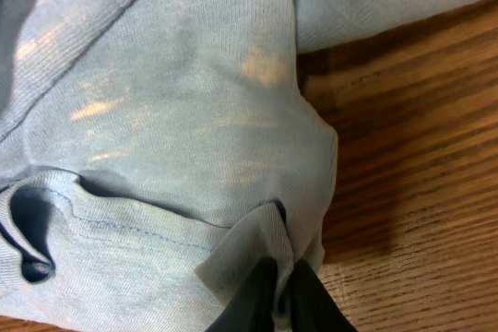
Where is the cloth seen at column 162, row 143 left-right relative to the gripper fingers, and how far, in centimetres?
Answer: It comes to 3.7 centimetres to the left.
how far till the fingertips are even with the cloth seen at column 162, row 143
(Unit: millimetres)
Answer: About 14 millimetres.
